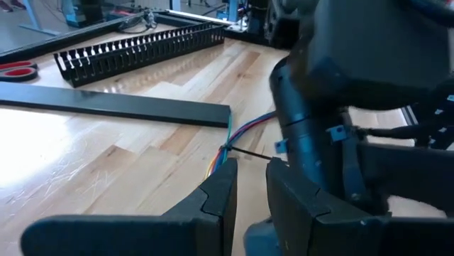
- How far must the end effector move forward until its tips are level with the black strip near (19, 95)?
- approx. 24.9 centimeters
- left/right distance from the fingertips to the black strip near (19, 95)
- 33.3 centimeters left
